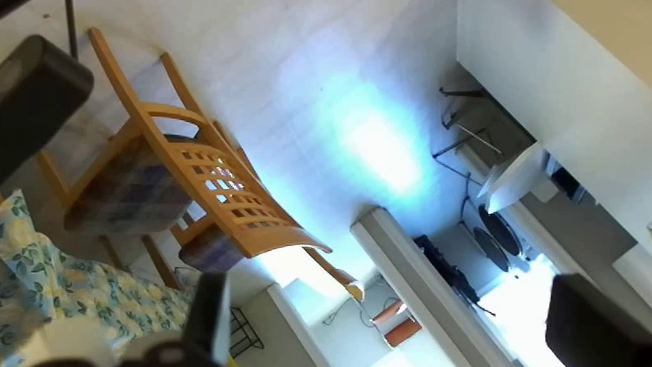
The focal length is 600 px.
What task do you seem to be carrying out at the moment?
No clear task can be made out, as your gripper doesn't appear to be holding anything and the camera is just showing the room at a tilt.

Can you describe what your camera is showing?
It's a tilted view of a room with wooden chairs that have dark cushions, a floral-patterned cloth, a pale floor with a bright patch of light on it, and white walls with openings to other areas.

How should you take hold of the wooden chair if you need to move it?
Grip a solid part of its frame firmly and move it slowly so it doesn't tip or scrape the floor.

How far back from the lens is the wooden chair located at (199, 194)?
170 centimeters.

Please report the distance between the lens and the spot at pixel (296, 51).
282 centimeters.

